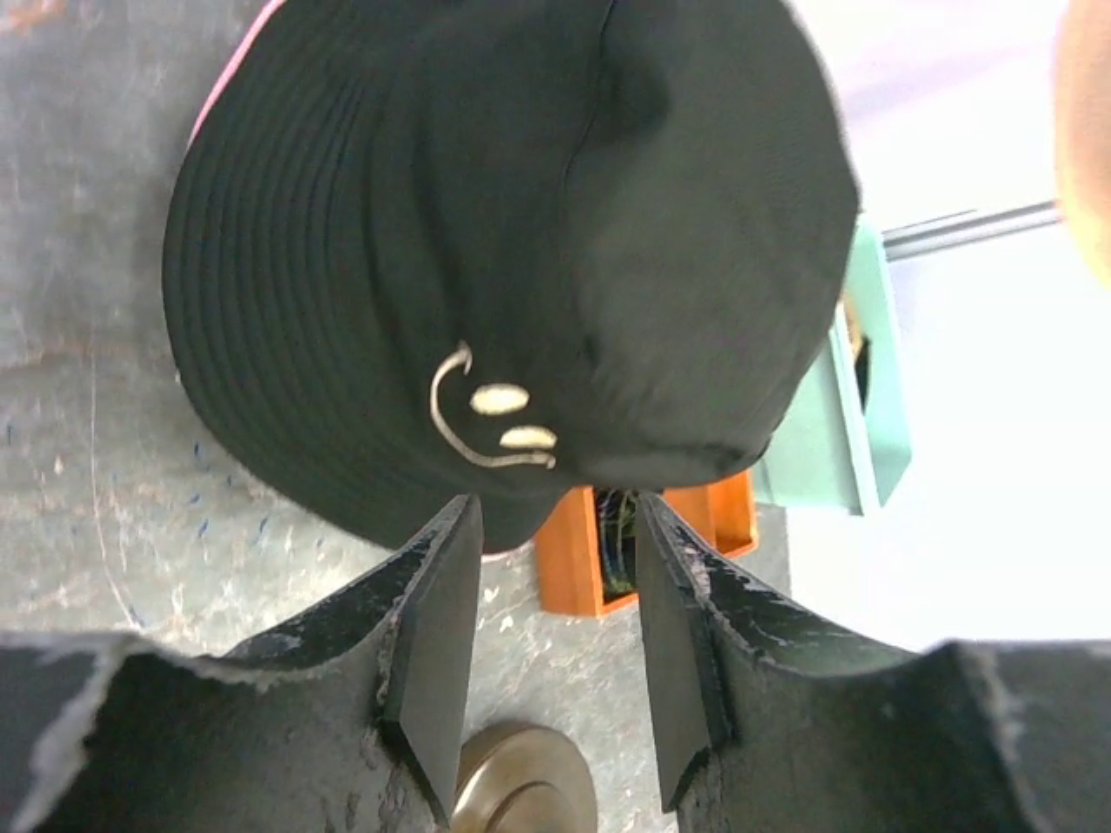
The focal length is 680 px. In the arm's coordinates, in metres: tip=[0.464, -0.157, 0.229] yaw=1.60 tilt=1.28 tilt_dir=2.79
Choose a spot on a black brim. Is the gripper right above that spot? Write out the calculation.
Black brim: pixel (287, 365)
Going straight down, the gripper lands at: (162, 533)
Offset right in the image ≈ -0.008 m, after correcting for the viewing angle (in raw pixels, the point is right of the landing spot)
Offset up in the image ≈ 0.050 m
Image right, in the arm's axes = (cos(yaw), sin(yaw)) = (cos(1.60), sin(1.60)) = (-0.029, 1.000)
Image up, in the arm's axes = (-sin(yaw), cos(yaw)) = (-1.000, -0.029)
Move = offset right * image right + offset up * image up = -0.008 * (-0.029, 1.000) + 0.050 * (-1.000, -0.029) = (-0.050, -0.009) m
New position = tip + move = (0.464, -0.157) + (-0.050, -0.009) = (0.414, -0.166) m
Distance to move = sqrt((-0.050)^2 + (-0.009)^2) = 0.051 m
Lined up (within 0.02 m)? 0.051 >= 0.02, so no
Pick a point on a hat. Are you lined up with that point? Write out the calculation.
Hat: pixel (511, 252)
Going straight down, the gripper lands at: (162, 533)
Offset right in the image ≈ 0.000 m
Offset up in the image ≈ 0.064 m
Image right, in the arm's axes = (cos(yaw), sin(yaw)) = (cos(1.60), sin(1.60)) = (-0.029, 1.000)
Image up, in the arm's axes = (-sin(yaw), cos(yaw)) = (-1.000, -0.029)
Move = offset right * image right + offset up * image up = 0.000 * (-0.029, 1.000) + 0.064 * (-1.000, -0.029) = (-0.064, -0.002) m
New position = tip + move = (0.464, -0.157) + (-0.064, -0.002) = (0.400, -0.159) m
Distance to move = sqrt((-0.064)^2 + (-0.002)^2) = 0.064 m
Lined up (within 0.02 m)? 0.064 >= 0.02, so no
